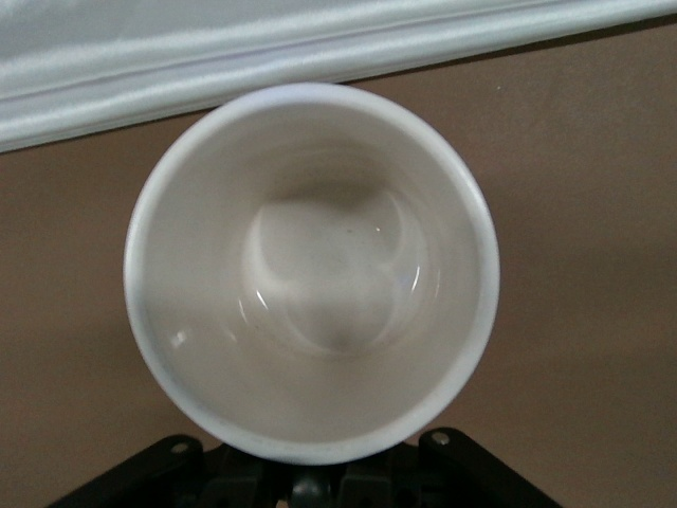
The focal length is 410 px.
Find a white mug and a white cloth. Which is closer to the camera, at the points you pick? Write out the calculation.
White mug: pixel (311, 254), depth ≈ 17.9 cm
White cloth: pixel (90, 66), depth ≈ 20.1 cm
Compare the depths: 17.9 < 20.1
Answer: white mug
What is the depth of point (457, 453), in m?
0.104
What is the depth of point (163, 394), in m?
0.223
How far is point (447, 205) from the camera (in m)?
0.118
